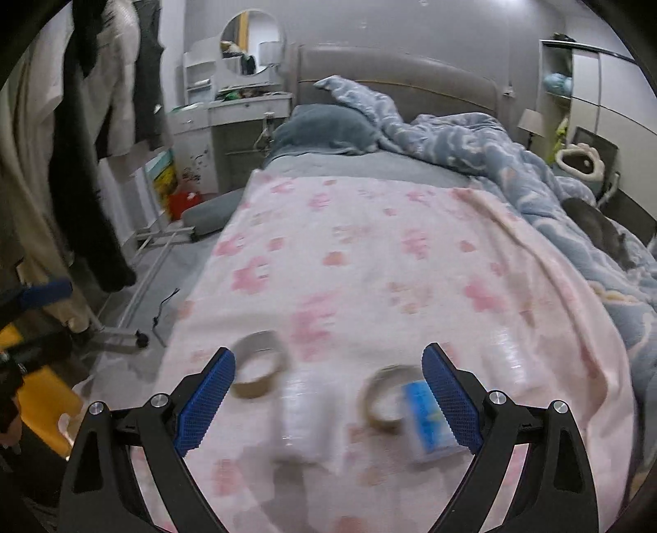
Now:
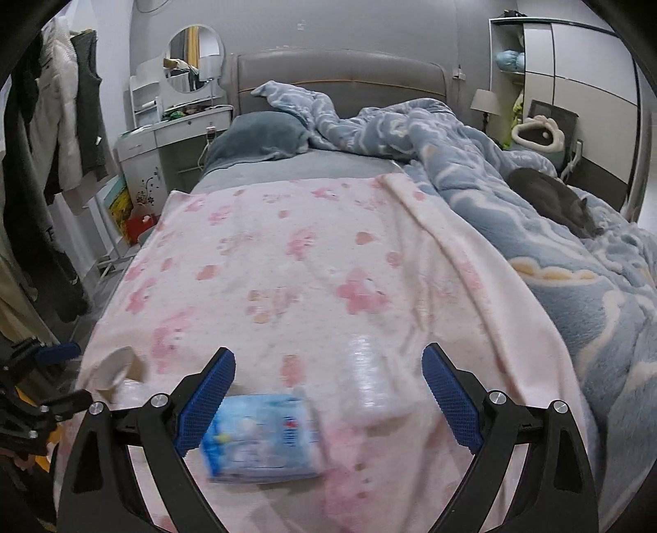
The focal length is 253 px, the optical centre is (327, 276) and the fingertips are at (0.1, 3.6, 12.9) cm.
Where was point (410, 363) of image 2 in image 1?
[533, 350]
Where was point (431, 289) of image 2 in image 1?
[537, 297]
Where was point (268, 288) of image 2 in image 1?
[405, 281]
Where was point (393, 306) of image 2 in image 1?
[508, 308]
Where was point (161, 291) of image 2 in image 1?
[283, 272]
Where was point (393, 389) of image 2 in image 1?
[532, 368]
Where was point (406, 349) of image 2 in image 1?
[526, 341]
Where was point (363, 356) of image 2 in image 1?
[508, 345]
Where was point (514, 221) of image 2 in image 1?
[586, 251]
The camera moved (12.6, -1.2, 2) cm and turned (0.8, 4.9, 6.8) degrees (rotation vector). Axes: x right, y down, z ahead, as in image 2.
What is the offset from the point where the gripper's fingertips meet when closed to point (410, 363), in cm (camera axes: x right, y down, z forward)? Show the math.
In image 1: (533, 350)
Lens distortion: too large to triangulate
Depth ~ 17.3 cm
Right of the camera ~ 6.2 cm
Down from the camera ~ 6.5 cm
From the fingertips = (right, down, depth) - fingertips = (6.2, 6.5, 17.3) - (0.1, 3.6, 12.9) = (6.1, 2.9, 4.4) cm
Between the fingers? no
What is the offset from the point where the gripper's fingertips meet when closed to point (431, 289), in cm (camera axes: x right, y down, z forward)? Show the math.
In image 1: (537, 297)
Lens distortion: too large to triangulate
Depth ~ 20.8 cm
Right of the camera ~ 9.1 cm
Down from the camera ~ 1.2 cm
From the fingertips = (right, down, depth) - fingertips = (9.1, 1.2, 20.8) - (0.1, 3.6, 12.9) = (9.0, -2.4, 7.9) cm
Between the fingers? no
